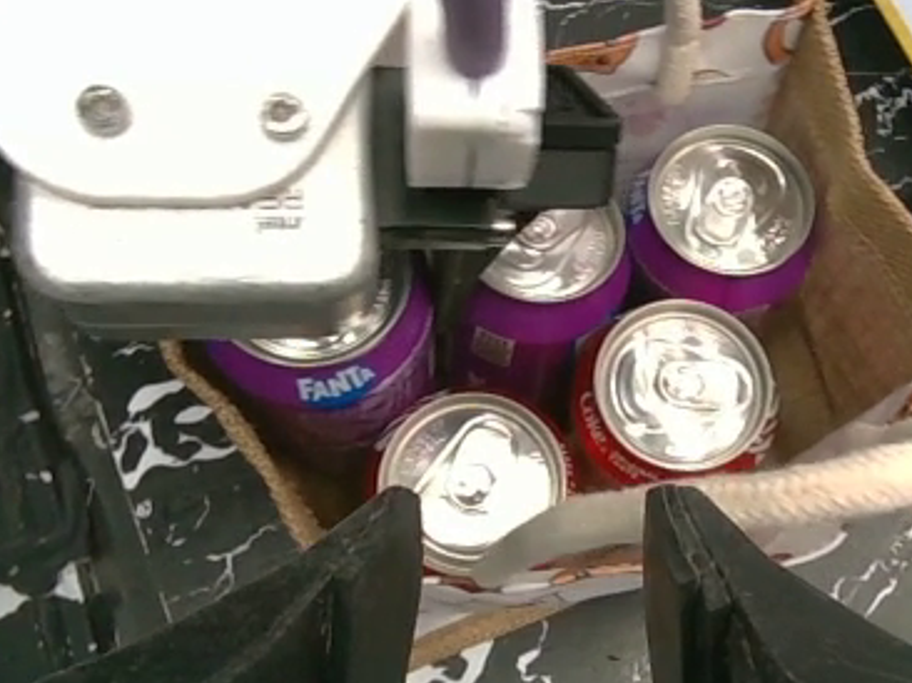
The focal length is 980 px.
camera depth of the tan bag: 305 mm
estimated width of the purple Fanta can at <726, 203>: 60 mm
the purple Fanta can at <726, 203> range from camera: 318 mm
